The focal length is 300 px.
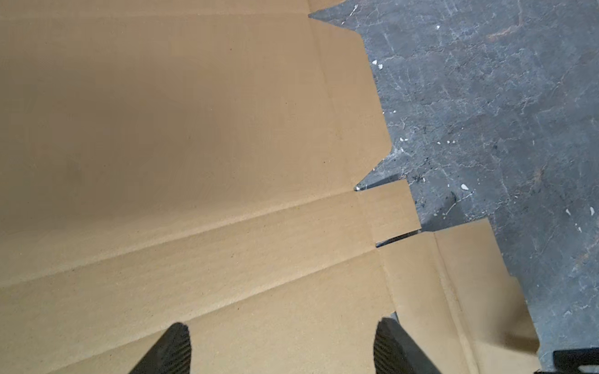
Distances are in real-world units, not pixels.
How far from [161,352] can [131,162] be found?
164mm

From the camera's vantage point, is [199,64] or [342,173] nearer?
[199,64]

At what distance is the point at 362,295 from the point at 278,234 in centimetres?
8.6

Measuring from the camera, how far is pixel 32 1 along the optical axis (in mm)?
201

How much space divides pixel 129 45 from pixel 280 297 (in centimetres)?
21.3

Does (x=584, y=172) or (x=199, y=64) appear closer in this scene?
(x=199, y=64)

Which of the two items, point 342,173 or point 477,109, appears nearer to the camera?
point 342,173

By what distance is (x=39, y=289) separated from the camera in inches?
7.13

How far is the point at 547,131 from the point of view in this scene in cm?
39.6

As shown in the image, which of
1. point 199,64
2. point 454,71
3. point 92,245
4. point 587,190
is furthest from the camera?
point 587,190

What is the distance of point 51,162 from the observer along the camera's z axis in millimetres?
192

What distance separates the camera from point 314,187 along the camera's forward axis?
0.858 feet

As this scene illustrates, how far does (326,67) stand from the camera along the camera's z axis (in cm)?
28.7

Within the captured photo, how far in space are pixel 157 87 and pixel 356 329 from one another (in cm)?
23.8

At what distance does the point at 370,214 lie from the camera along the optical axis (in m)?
0.278

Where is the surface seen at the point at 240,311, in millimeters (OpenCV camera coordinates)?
(-43, 83, 223)

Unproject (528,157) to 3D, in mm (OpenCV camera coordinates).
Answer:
(269, -34, 374)

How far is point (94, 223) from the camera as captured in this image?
0.645ft

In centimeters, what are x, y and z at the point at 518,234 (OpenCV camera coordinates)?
(23.5, 4.7, 34.5)

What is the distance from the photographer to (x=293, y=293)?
0.786 ft

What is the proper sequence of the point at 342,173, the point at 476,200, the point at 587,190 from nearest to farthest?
the point at 342,173 < the point at 476,200 < the point at 587,190

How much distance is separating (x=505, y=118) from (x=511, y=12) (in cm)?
15.6

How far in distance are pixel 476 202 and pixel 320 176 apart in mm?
179
